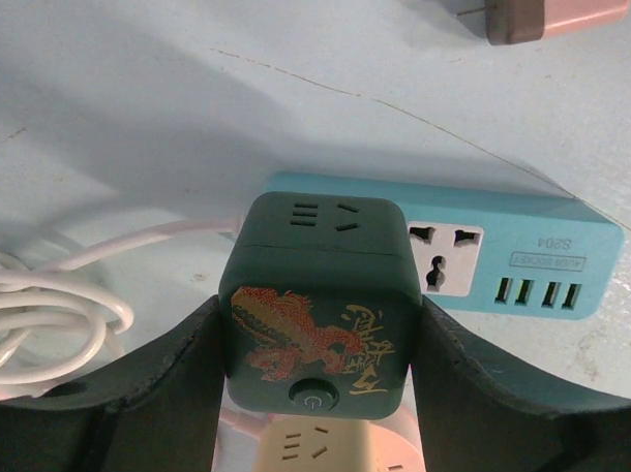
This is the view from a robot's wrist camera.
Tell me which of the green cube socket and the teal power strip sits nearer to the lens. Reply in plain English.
Between the green cube socket and the teal power strip, the one that comes first in depth is the green cube socket.
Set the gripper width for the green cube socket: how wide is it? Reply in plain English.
The green cube socket measures 2.1 inches across.
